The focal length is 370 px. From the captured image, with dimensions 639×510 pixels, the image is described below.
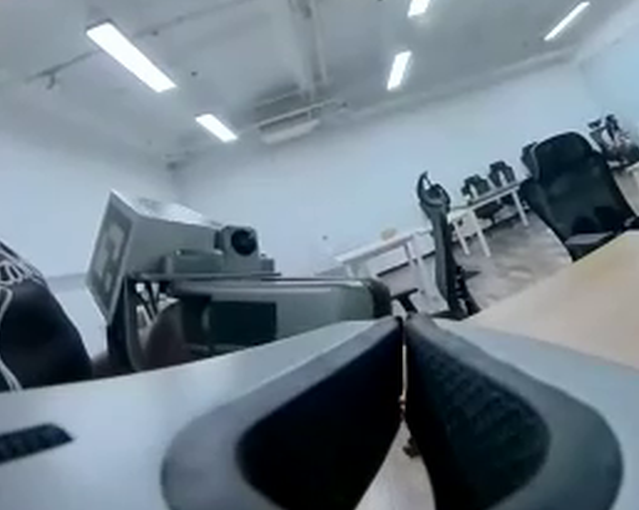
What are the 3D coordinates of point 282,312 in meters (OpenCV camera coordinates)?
(-0.016, 0.024, 0.166)

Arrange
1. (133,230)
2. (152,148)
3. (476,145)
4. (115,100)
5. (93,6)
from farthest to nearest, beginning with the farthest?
(152,148)
(476,145)
(115,100)
(93,6)
(133,230)

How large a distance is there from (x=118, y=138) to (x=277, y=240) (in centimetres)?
261.4

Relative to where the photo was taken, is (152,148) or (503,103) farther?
(152,148)

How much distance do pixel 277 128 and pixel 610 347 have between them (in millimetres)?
5484

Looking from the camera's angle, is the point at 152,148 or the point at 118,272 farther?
the point at 152,148

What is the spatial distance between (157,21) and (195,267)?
3.819 meters

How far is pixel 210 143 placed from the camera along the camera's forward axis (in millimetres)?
5843

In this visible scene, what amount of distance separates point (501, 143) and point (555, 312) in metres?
4.797

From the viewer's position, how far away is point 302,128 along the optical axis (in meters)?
5.391

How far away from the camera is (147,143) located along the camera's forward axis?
215.45 inches

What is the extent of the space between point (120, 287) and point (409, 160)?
5.240m

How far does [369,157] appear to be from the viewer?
17.216ft

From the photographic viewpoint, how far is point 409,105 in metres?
5.093

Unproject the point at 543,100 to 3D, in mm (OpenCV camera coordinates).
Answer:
(3190, -2081, 4420)

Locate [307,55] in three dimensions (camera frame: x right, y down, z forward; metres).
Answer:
(-0.243, -2.446, 4.312)

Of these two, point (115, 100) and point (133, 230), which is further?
point (115, 100)

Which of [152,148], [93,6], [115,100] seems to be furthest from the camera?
[152,148]

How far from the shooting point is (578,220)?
147.1 cm

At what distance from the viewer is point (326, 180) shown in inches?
212.81

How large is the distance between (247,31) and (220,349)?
4.155 m

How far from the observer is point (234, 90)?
4724mm

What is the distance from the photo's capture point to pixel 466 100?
4.852 m
